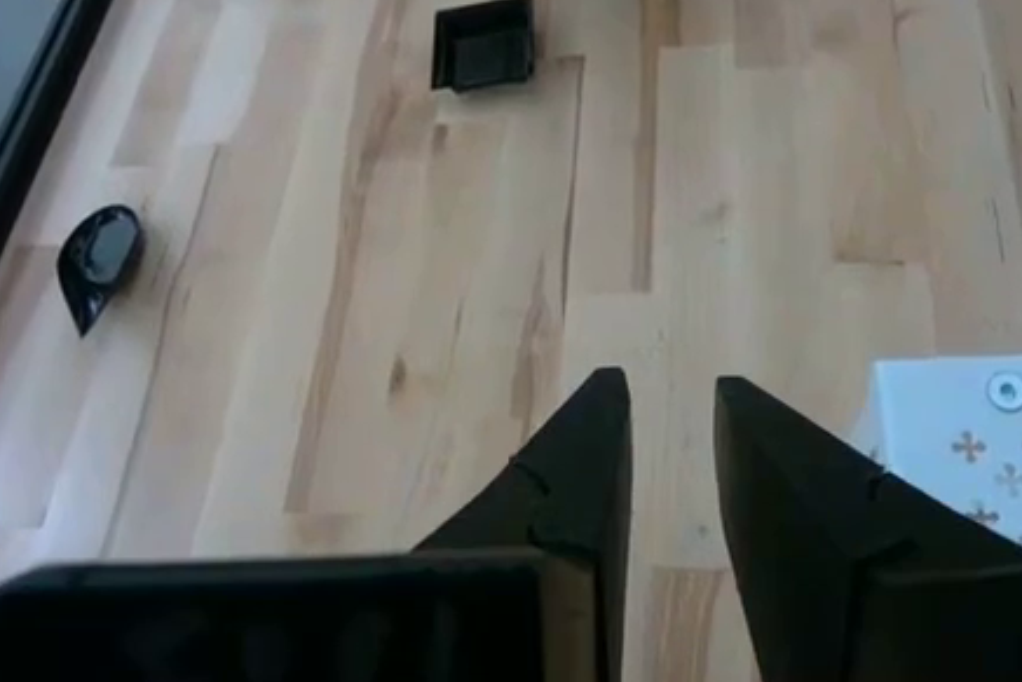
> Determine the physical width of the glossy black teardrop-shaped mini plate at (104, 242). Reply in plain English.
roughly 5.9 cm
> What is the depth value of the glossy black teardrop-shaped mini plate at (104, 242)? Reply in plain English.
The depth is 43.8 cm.
